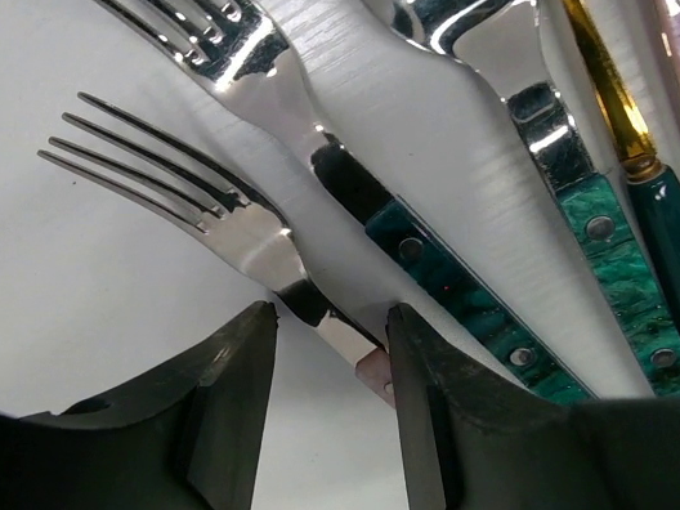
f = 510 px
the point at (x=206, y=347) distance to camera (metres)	0.104
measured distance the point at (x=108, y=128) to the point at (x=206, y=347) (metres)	0.070
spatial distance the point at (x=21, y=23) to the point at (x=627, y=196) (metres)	0.155
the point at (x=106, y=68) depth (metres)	0.127
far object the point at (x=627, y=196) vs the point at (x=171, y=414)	point at (x=627, y=196)
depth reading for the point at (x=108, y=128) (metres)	0.134
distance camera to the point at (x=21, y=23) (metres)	0.125
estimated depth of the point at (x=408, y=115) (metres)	0.122
